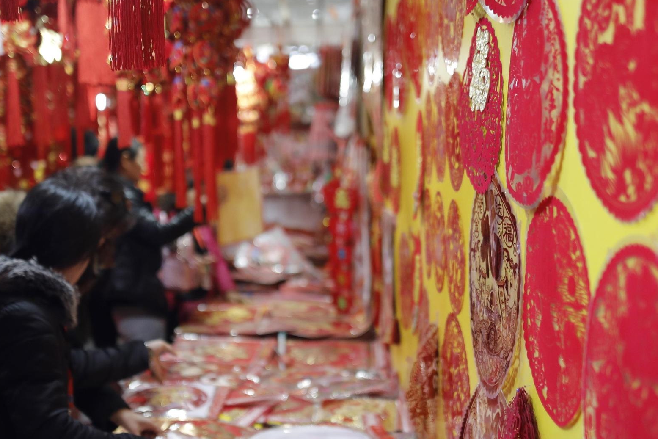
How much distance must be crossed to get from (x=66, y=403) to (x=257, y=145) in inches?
245

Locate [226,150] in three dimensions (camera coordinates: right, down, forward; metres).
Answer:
(-0.62, -0.41, 4.76)

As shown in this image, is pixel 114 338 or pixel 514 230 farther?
pixel 114 338

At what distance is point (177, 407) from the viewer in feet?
8.83

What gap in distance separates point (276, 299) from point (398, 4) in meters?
2.79

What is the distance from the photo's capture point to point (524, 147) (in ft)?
4.01

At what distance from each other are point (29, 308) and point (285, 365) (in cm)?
187

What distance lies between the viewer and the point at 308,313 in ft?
15.1

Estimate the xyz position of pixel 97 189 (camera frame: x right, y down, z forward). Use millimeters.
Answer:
(-809, -104, 2742)

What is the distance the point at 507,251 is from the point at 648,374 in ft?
1.85

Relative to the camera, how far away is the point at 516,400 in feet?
4.08

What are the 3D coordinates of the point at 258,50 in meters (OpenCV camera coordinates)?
(-0.97, -2.27, 10.87)

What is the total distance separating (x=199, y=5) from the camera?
4.05 m

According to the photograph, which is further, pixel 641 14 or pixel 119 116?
pixel 119 116

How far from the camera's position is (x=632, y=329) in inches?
33.0

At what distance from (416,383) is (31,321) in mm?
1043

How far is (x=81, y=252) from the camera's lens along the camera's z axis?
1.88 m

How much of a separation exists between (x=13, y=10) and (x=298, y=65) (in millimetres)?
7993

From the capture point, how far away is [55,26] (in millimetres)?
3353

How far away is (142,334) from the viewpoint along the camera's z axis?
382cm

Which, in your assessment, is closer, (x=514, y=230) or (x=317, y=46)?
(x=514, y=230)

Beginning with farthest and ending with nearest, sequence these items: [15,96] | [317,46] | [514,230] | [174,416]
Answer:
[317,46] → [15,96] → [174,416] → [514,230]

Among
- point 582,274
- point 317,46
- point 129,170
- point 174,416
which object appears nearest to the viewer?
point 582,274
